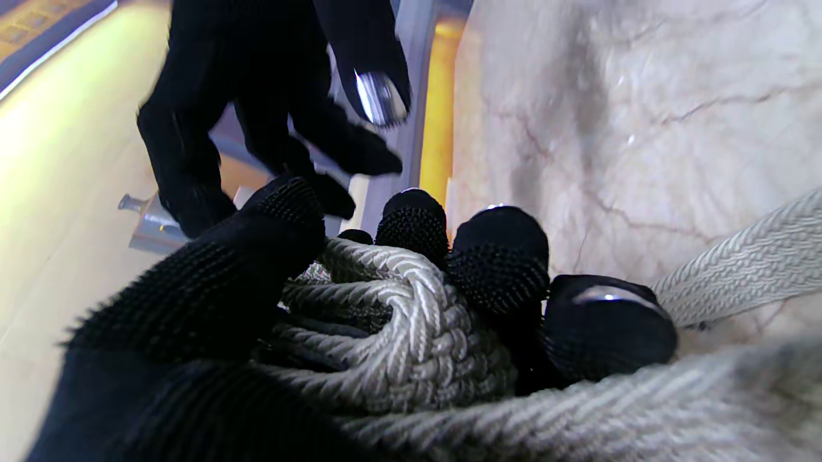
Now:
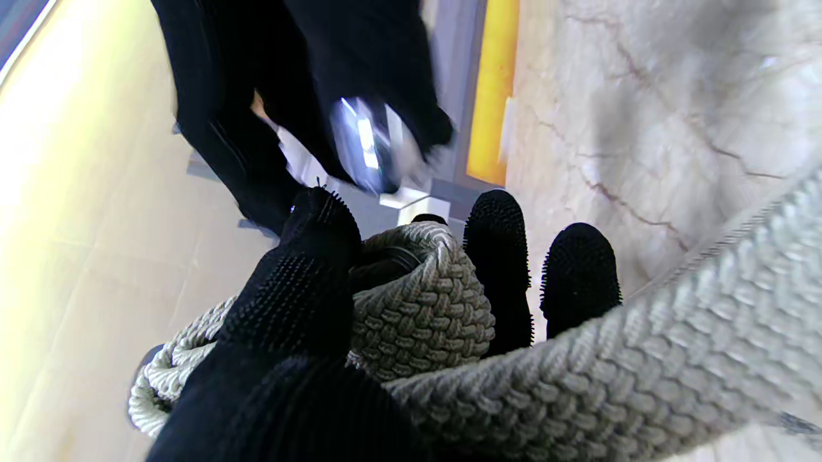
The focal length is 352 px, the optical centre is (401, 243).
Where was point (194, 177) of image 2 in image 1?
[137, 251]
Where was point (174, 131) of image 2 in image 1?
[121, 205]
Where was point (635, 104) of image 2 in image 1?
[544, 178]
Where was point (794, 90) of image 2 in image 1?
[652, 159]
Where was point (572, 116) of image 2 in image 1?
[500, 190]
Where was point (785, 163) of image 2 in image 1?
[655, 213]
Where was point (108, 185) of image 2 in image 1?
[40, 259]
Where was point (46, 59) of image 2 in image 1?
out of view
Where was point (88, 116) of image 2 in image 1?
[30, 191]
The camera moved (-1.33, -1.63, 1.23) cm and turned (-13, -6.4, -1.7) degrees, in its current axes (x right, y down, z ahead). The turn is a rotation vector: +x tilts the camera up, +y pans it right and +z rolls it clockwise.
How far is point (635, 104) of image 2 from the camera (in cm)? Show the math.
Same point in image 1: (544, 178)
Lens distortion: small
Corrected for the turn = (544, 178) rotated by (13, 6.4, 1.7) degrees = (609, 89)
Parallax in x = 609 - 635 = -26 px
Pixels from centre = 609 - 401 = 208 px
Depth = (focal length * move right - pixels from centre * move ahead) / parallax = (352 * (-1.33) - 208 * 1.23) / (-26) = (-468.16 - 255.84) / (-26) = -724 / (-26) = 27.8 cm
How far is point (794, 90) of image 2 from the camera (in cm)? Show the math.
Same point in image 1: (652, 159)
Lens distortion: too large to triangulate
Estimated depth ~ 15.8 cm
